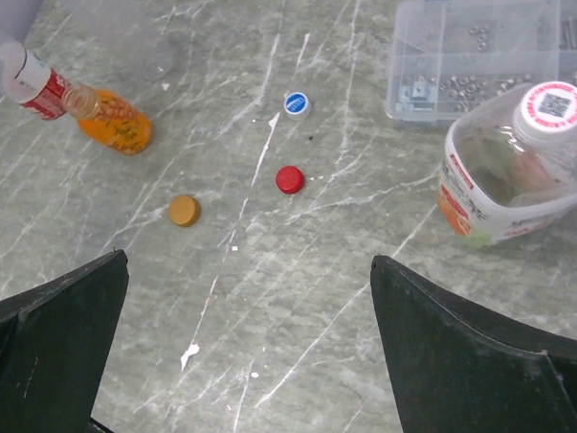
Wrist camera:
toward the red cap near (x=290, y=175), the camera-relative depth direction for the whitish round cap near (x=552, y=108): farther
Along the image's vertical axis, the red cap near (x=290, y=175) is displaced from the whitish round cap near (x=552, y=108) in this direction: down.
Left/right direction to push the red cap near (x=290, y=175) to the whitish round cap near (x=552, y=108): right.
